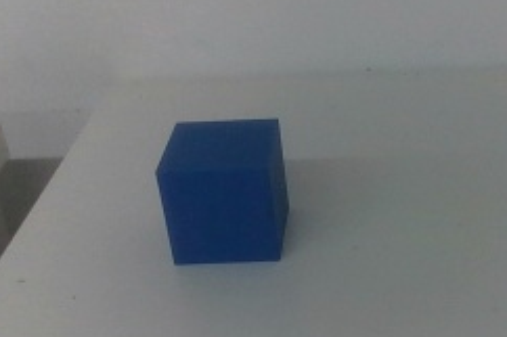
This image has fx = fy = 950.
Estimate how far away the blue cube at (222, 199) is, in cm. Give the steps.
True size ≈ 6.6 cm
Endpoints: (219, 122), (225, 263)
Size in the image = √((225 - 219)² + (263 - 122)²) = 141 px
Depth = focal length · true size / size in the image = 950 · 6.6 / 141 = 44.5 cm
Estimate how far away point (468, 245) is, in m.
0.44
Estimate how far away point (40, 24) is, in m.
0.61
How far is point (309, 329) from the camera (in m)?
0.39
